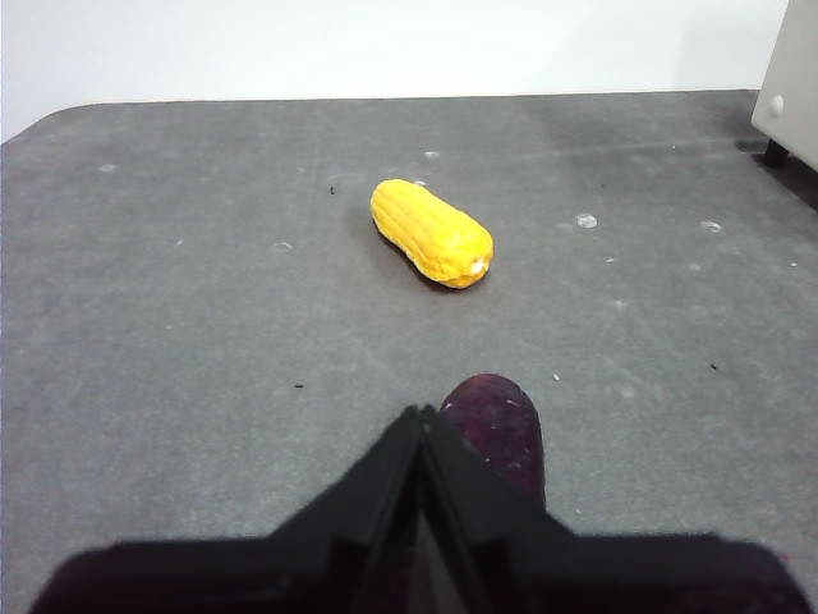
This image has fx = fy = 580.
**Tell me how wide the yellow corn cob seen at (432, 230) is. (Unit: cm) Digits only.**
4.7

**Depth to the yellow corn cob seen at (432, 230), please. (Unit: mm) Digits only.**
361

